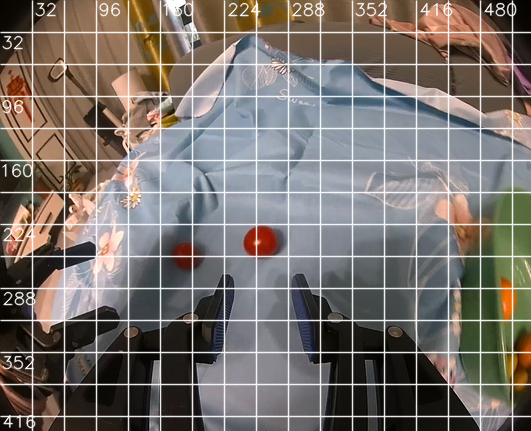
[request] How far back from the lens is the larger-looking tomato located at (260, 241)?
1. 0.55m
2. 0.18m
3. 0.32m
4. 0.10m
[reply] 2. 0.18m
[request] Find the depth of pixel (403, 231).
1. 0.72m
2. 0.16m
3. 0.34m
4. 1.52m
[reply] 2. 0.16m
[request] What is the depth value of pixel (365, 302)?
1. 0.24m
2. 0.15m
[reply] 2. 0.15m
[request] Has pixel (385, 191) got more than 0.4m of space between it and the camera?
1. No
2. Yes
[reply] 1. No
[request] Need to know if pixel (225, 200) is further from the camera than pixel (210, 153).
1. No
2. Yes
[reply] 1. No
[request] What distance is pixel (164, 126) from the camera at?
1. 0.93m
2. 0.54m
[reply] 2. 0.54m
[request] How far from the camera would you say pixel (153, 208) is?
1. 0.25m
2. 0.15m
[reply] 1. 0.25m
